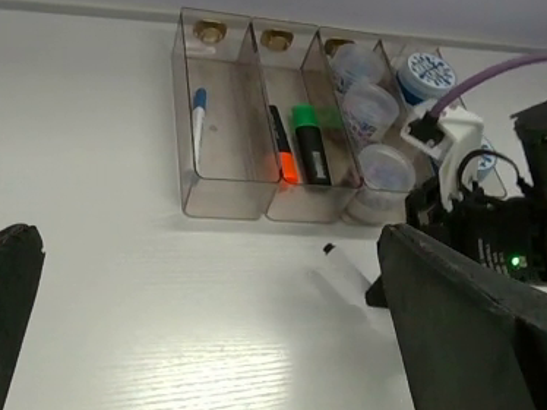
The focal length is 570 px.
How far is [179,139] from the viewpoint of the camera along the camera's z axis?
22.00 inches

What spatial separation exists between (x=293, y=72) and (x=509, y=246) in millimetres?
378

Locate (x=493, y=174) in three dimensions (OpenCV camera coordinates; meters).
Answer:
(0.217, -0.030, 0.581)

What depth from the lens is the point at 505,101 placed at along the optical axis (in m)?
0.78

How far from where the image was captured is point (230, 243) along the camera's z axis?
51.8 centimetres

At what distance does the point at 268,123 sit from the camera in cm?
55.4

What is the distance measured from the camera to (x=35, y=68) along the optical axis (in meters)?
0.57

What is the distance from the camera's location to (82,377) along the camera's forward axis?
41.2 cm

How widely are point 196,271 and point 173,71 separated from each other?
0.788ft

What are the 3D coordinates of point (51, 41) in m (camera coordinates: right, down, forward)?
(-0.241, -0.177, 0.597)

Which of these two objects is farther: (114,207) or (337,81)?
(337,81)

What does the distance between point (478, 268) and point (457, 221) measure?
0.31 metres

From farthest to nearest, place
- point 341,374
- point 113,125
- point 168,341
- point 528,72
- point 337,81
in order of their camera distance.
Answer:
point 528,72 → point 337,81 → point 113,125 → point 341,374 → point 168,341

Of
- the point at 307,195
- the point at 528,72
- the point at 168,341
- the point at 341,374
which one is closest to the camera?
the point at 168,341

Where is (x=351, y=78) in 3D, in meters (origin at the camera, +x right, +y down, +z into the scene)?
(0.087, -0.142, 0.643)

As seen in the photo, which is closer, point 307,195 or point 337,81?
point 307,195

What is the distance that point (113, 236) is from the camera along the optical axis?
485 mm

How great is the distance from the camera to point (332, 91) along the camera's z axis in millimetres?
642

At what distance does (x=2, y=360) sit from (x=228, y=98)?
1.721 ft

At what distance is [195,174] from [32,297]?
340 mm

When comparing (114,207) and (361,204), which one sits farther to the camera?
(361,204)

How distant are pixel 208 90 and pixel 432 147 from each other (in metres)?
0.29

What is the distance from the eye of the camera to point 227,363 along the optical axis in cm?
45.2
